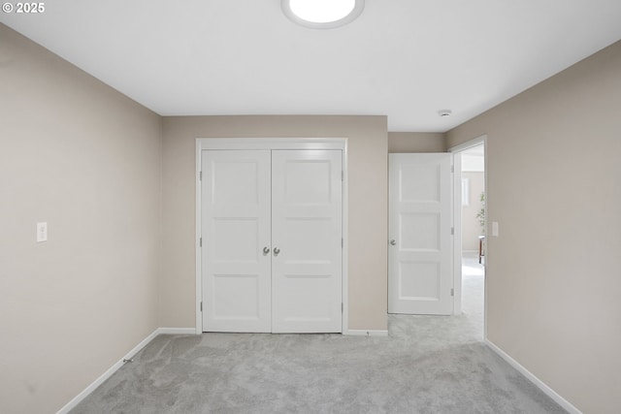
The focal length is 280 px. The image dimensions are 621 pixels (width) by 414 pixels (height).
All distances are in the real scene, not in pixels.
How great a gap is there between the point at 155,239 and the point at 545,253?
3508 mm

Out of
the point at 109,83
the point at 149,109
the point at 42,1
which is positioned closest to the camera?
the point at 42,1

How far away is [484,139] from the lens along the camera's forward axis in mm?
2910

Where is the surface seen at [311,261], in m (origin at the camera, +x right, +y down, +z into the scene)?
(0.02, 0.59, 3.06)

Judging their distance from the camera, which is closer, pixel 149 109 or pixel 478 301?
pixel 149 109

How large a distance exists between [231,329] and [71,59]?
2690mm

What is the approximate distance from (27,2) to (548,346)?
3.77m

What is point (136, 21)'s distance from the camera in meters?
1.47

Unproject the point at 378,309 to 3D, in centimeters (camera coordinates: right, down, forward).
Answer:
(73, 109, 302)

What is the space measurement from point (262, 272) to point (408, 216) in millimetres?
1923

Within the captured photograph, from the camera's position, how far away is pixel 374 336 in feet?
9.82

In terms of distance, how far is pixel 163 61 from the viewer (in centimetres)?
189

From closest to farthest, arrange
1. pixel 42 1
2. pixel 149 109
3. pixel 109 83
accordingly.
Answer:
pixel 42 1 → pixel 109 83 → pixel 149 109

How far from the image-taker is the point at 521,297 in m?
2.39

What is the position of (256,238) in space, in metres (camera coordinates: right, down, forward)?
(-0.58, 0.35, 3.06)

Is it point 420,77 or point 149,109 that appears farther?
point 149,109

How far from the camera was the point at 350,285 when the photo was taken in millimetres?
3029

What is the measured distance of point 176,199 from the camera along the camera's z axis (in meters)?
3.06

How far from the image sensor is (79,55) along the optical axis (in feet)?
5.97

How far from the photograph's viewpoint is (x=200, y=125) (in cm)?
304

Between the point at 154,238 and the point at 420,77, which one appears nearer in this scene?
the point at 420,77

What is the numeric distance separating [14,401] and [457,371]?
2.99 metres

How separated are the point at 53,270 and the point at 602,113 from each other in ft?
11.7
